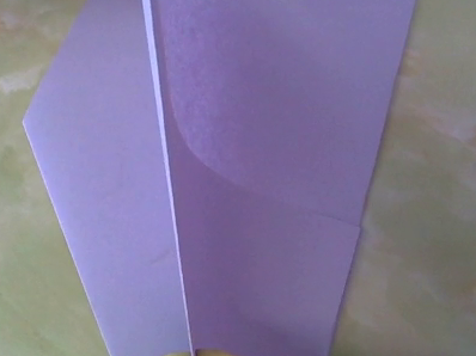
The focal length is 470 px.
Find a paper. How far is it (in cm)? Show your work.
Position in the image: (276, 16)
Edge pixels: (43, 84), (373, 164)
Size in the image = √((373 − 43)² + (164 − 84)²) = 340 px
Actual size ≈ 9.8 cm
Distance from the camera = focal length × actual size ÷ size in the image = 470 × 9.8 ÷ 340 = 13.5 cm
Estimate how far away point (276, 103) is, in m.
0.130
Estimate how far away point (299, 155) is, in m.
0.124
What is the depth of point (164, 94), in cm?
13.4
